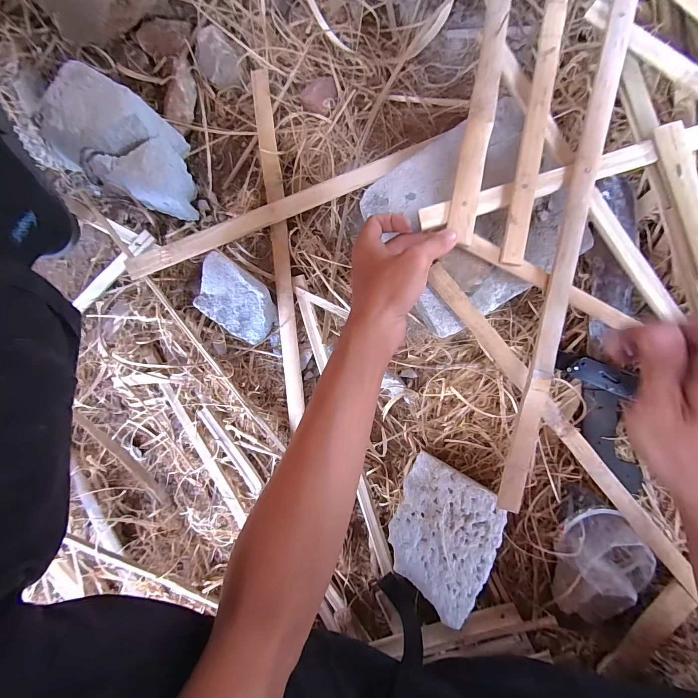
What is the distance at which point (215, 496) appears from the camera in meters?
0.480

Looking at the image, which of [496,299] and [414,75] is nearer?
[496,299]

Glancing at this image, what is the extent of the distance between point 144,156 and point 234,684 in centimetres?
52.4

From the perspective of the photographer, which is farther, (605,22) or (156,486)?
(156,486)

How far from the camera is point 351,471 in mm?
276

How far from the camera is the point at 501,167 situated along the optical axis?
356mm

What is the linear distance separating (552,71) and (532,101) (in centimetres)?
3.7

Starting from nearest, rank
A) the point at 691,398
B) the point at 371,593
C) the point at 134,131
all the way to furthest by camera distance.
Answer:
the point at 691,398, the point at 134,131, the point at 371,593

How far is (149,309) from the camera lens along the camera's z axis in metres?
0.449

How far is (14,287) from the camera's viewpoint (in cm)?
29.0

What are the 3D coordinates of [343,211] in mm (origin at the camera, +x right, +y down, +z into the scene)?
(-8, -191, 455)

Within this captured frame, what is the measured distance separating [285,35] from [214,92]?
0.389 feet

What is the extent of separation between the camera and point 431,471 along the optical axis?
1.334 ft

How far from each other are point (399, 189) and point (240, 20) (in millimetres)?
339

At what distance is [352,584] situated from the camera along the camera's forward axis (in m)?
0.463

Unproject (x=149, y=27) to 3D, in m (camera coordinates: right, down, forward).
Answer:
(-0.275, -0.442, 0.450)

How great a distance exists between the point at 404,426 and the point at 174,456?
1.117 feet

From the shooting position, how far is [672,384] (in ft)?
0.733

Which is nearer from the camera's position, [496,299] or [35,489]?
[35,489]

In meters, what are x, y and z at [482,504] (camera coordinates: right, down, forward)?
(0.156, 0.182, 0.383)

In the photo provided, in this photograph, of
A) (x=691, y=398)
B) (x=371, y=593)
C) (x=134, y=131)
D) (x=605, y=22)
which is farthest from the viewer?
(x=371, y=593)

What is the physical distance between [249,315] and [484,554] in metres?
0.401

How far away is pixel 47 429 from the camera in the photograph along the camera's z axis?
0.249m
